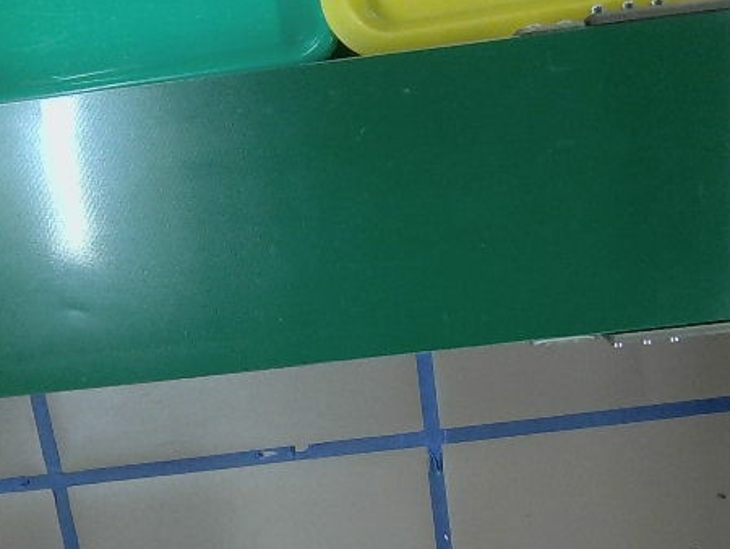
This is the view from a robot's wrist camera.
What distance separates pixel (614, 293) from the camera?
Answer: 382 mm
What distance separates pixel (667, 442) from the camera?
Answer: 468 mm
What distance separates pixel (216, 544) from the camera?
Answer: 491 mm
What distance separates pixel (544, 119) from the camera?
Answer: 373 mm
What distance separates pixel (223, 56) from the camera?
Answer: 442 mm
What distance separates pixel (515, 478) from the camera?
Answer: 475 mm
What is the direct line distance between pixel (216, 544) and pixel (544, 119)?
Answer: 336 mm
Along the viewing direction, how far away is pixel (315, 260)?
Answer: 386 mm
